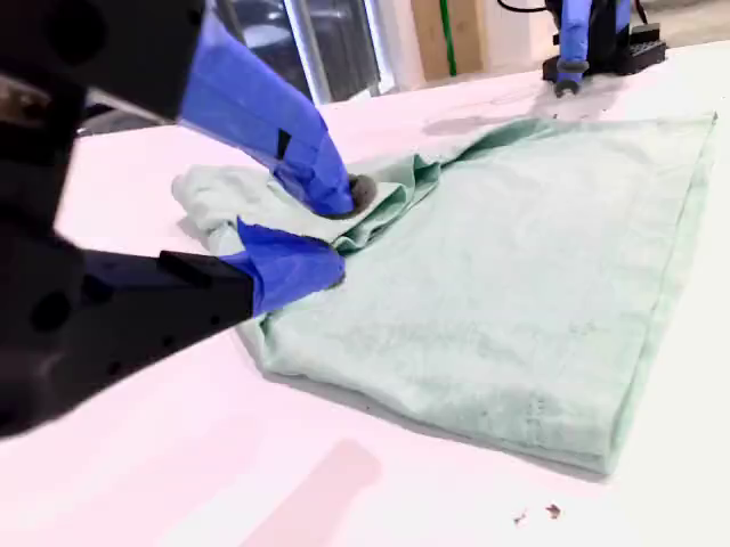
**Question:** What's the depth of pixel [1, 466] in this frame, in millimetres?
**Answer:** 164

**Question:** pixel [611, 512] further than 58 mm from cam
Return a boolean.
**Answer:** true

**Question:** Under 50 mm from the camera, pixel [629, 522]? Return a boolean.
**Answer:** false

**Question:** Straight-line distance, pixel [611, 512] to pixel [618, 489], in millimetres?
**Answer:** 7

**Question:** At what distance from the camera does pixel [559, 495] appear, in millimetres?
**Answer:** 116

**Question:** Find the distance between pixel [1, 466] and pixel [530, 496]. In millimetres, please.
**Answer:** 167

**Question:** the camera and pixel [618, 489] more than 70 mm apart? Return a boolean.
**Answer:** true

